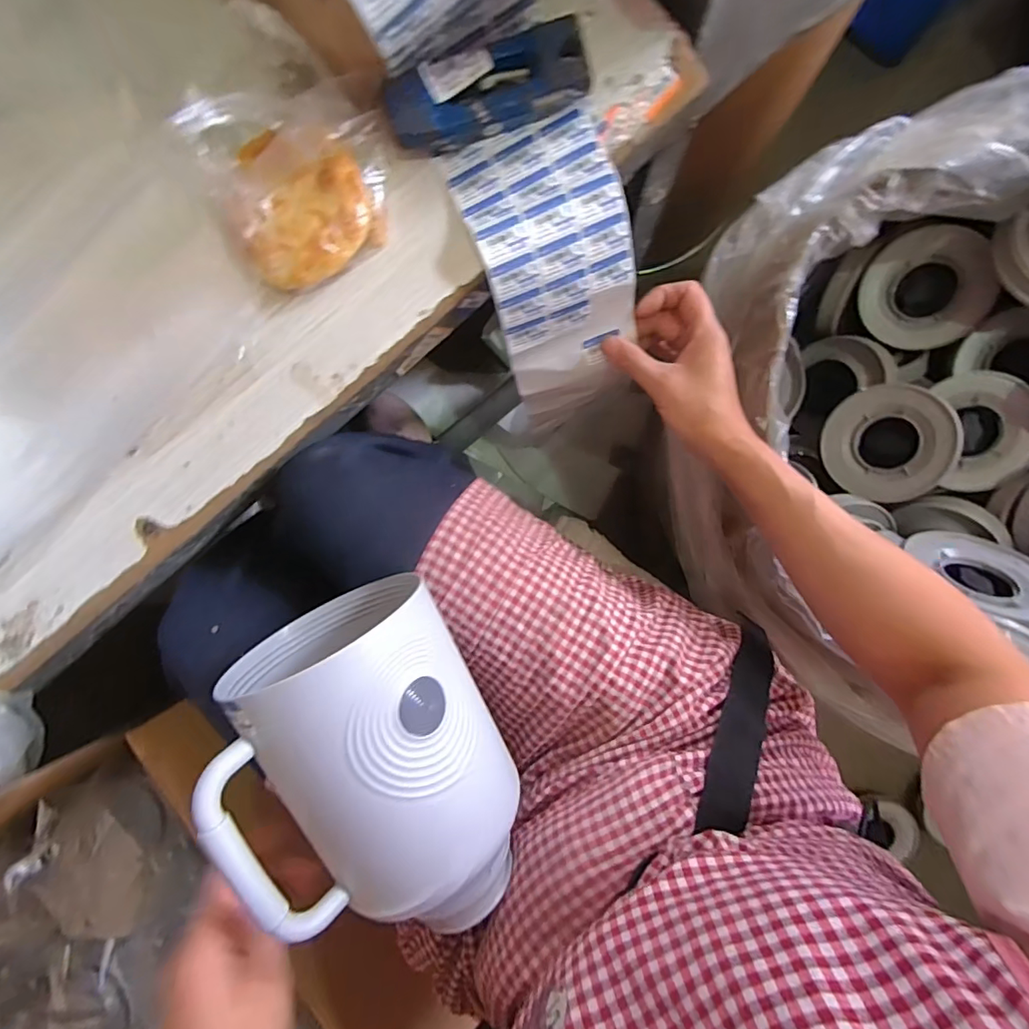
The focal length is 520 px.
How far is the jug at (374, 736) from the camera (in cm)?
33.5
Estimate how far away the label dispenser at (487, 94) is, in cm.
34.4
